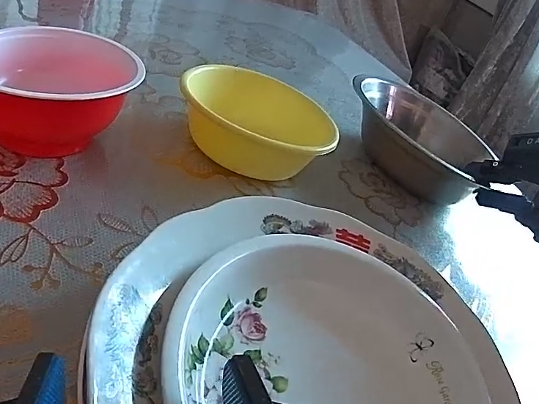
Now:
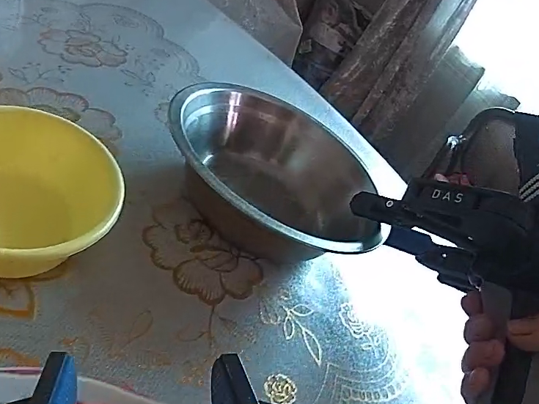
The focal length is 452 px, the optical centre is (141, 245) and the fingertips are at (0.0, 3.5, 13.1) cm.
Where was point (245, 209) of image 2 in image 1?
[420, 147]
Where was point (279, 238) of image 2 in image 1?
[441, 175]
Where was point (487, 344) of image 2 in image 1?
out of view
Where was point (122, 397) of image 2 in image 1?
[371, 232]
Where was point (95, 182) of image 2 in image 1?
[314, 124]
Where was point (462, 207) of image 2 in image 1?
out of view
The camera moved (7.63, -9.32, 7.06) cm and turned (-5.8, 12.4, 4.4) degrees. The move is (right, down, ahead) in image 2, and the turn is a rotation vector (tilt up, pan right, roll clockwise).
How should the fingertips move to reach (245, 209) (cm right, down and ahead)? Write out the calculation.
In image 1: (420, 147)
Lens distortion: too large to triangulate
Depth by eye: about 25.1 cm
Right of the camera = (x - centre x) * depth / focal length = (245 - 141) * 25.1 / 452 = 5.8 cm
Down from the camera = (y - centre y) * depth / focal length = (209 - 245) * 25.1 / 452 = -2.0 cm
From the fingertips = (right, down, depth) - fingertips = (5.8, -2.0, 25.1) - (0.0, 3.5, 13.1) = (5.8, -5.5, 12.0) cm
Would closing now pinch that exact spot? no
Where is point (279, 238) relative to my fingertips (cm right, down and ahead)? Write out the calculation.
In image 1: (441, 175)
Lens distortion: too large to triangulate
Depth by eye: about 26.1 cm
Right of the camera: about 8.3 cm
Down from the camera: about -0.4 cm
From the fingertips = (right, down, depth) - fingertips = (8.3, -0.4, 26.1) - (0.0, 3.5, 13.1) = (8.3, -3.9, 13.0) cm
Would closing now pinch that exact spot? no
